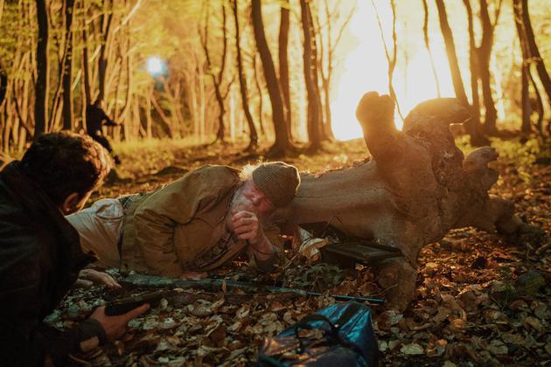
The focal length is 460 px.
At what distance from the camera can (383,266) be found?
4.15m

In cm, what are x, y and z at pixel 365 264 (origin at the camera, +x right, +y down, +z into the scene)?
(83, 75, 423)

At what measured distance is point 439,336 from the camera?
3584mm

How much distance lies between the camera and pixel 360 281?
14.3ft

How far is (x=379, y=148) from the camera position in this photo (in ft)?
14.6

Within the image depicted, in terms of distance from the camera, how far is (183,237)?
426 cm

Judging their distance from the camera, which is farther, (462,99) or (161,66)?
(161,66)

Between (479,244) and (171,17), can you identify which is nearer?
(479,244)

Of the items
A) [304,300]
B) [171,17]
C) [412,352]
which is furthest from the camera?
[171,17]

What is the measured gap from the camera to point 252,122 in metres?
14.6

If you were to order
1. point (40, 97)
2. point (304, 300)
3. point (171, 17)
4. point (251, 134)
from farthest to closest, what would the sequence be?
point (171, 17) > point (251, 134) > point (40, 97) > point (304, 300)

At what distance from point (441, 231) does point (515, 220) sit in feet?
4.98

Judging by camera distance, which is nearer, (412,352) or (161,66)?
(412,352)

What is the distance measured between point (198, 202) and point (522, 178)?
286 inches

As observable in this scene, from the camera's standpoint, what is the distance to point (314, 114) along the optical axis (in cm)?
1394

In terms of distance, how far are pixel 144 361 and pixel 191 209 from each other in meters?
1.45

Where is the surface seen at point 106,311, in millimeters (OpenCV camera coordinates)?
(-1140, 863, 3074)

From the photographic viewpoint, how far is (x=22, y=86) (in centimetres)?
1644

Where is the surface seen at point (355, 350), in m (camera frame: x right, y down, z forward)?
(0.48, 1.00, 2.73)

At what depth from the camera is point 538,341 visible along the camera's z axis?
3.51m

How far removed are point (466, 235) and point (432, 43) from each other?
18.6 m

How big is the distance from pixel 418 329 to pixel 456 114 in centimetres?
253

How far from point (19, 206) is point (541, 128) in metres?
12.0
